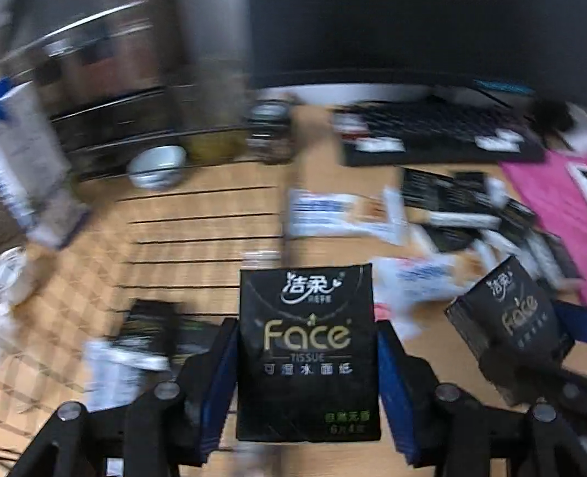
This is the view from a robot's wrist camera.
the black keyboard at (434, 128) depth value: 16.0 inches
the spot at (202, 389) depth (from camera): 3.1 inches
